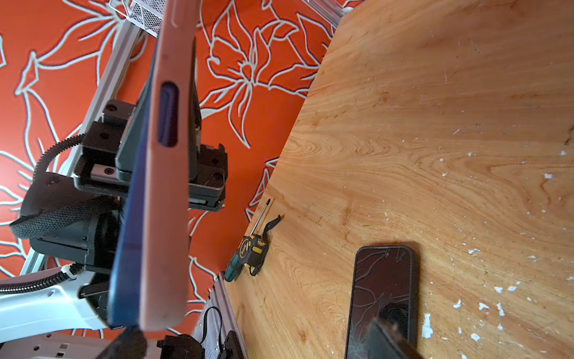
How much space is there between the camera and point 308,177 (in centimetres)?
52.6

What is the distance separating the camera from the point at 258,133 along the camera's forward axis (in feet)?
2.348

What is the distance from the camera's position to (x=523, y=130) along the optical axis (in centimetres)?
25.7

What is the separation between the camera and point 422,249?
0.285m

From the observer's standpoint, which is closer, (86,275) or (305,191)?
(86,275)

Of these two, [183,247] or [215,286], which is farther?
[215,286]

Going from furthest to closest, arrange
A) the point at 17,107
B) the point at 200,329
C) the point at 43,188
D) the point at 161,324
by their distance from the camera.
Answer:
the point at 200,329 > the point at 17,107 > the point at 43,188 > the point at 161,324

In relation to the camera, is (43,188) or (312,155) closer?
(43,188)

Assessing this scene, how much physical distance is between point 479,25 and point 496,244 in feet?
0.813

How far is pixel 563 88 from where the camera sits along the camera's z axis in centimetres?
24.5

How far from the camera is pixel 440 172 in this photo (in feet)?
0.996

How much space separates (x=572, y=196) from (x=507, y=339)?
0.106m

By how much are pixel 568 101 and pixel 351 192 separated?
0.746 feet

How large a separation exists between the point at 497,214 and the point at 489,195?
0.018m

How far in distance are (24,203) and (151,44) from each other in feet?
1.649

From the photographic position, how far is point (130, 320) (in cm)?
5.7

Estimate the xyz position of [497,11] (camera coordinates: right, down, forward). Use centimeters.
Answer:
(23.3, -17.6, 32.7)

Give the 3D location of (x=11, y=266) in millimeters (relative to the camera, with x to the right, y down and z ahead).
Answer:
(-617, 184, 526)

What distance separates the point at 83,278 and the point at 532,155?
0.422 metres

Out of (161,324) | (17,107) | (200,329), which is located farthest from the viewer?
(200,329)

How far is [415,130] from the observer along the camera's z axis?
35.4 cm

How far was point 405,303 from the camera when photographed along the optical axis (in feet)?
0.876

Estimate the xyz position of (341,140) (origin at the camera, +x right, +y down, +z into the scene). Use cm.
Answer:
(9.3, -6.5, 48.3)
